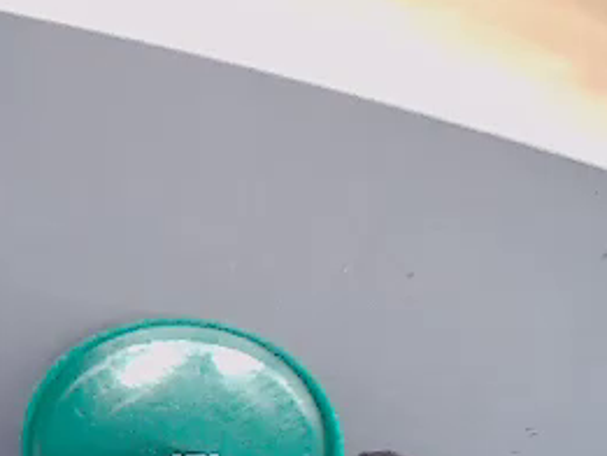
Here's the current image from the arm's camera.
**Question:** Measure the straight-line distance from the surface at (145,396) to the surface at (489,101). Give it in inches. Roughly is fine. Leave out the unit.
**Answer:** 5

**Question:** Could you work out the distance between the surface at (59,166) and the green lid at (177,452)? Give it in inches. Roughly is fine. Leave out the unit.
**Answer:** 3

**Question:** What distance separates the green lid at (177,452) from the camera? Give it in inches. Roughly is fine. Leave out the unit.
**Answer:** 6

